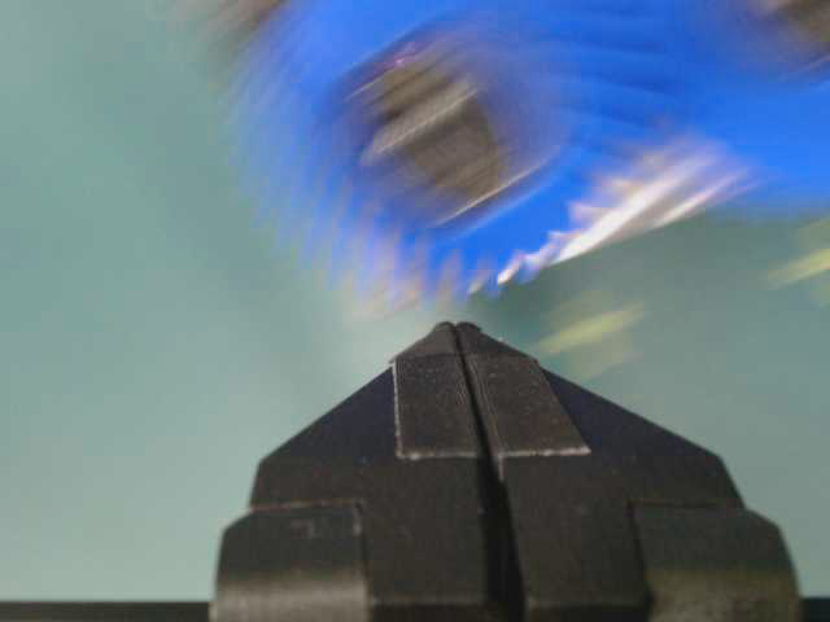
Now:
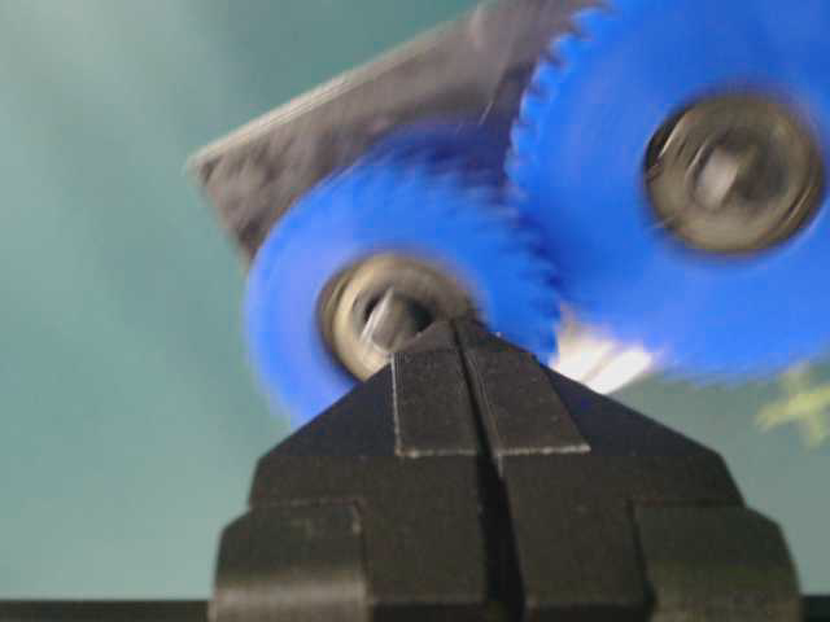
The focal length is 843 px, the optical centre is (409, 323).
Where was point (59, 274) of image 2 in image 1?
[138, 87]
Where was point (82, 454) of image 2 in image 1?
[147, 288]
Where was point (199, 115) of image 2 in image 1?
out of view
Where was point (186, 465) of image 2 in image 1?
[257, 305]
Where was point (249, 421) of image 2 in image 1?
[330, 260]
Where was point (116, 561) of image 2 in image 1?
[174, 404]
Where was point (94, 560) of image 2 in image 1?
[151, 402]
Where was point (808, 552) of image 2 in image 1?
out of view
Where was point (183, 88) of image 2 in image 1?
out of view
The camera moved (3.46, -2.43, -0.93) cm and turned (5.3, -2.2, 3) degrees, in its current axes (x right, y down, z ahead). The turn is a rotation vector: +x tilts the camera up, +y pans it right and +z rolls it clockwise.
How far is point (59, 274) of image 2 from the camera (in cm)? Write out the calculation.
In image 1: (138, 87)
Lens distortion: small
With the camera's turn undone = (138, 87) rotated by (-5.3, 2.2, -3) degrees = (169, 184)
Shift in x = 169 - 59 = 110 px
Pixels from centre = 169 - 409 = -240 px
Depth = (focal length * move right - pixels from centre * move ahead) / shift = (843 * 3.46 - (-240) * (-0.93)) / 110 = (2916.78 - 223.2) / 110 = 2693.58 / 110 = 24.5 cm
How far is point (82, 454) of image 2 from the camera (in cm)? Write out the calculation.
In image 1: (147, 288)
Lens distortion: small
With the camera's turn undone = (147, 288) rotated by (-5.3, 2.2, -3) degrees = (182, 379)
Shift in x = 182 - 82 = 100 px
Pixels from centre = 182 - 409 = -227 px
Depth = (focal length * move right - pixels from centre * move ahead) / shift = (843 * 3.46 - (-227) * (-0.93)) / 100 = (2916.78 - 211.11) / 100 = 2705.67 / 100 = 27.1 cm
